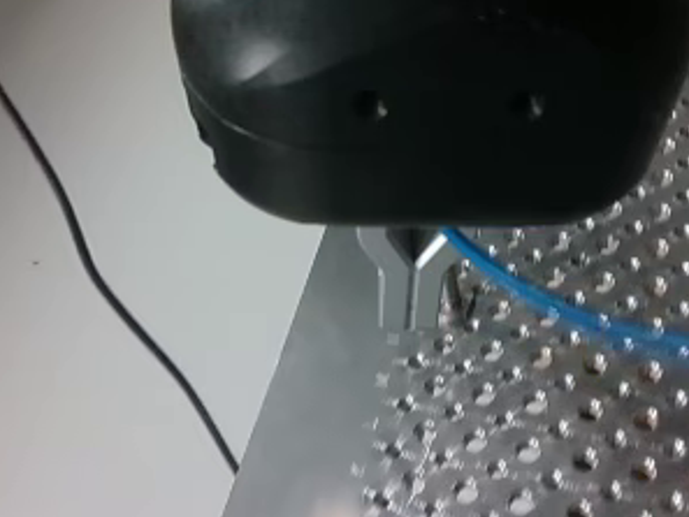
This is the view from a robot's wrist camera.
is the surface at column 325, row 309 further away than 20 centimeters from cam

yes

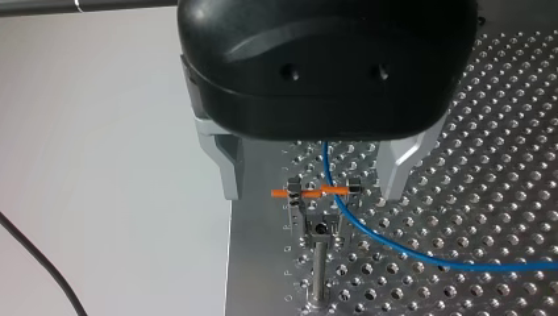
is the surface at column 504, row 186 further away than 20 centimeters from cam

yes

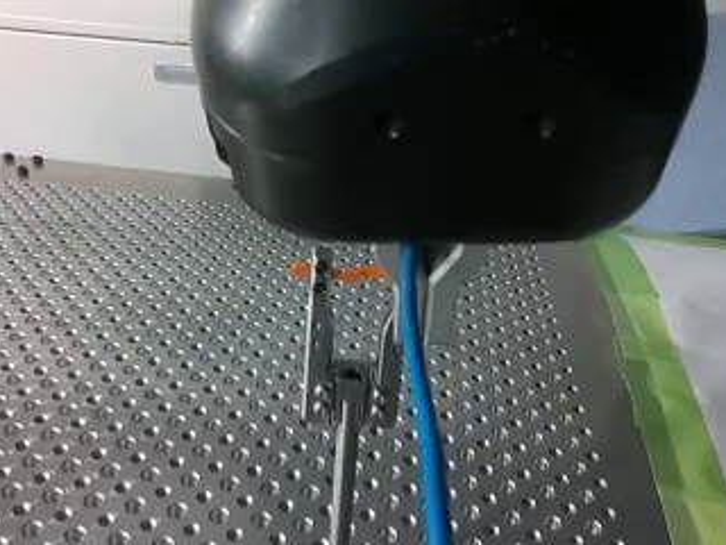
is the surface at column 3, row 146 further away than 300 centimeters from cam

no

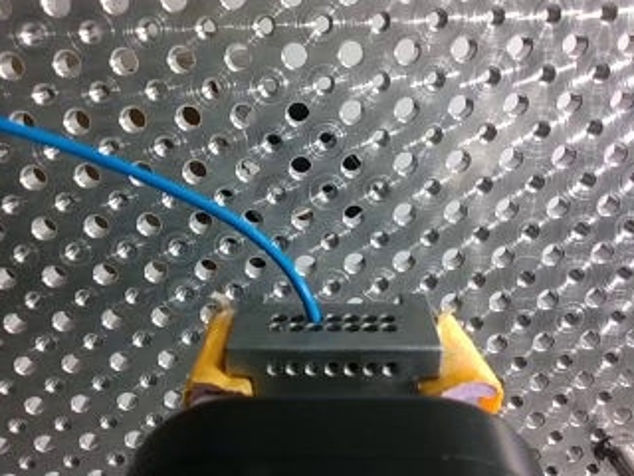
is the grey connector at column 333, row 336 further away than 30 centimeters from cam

no

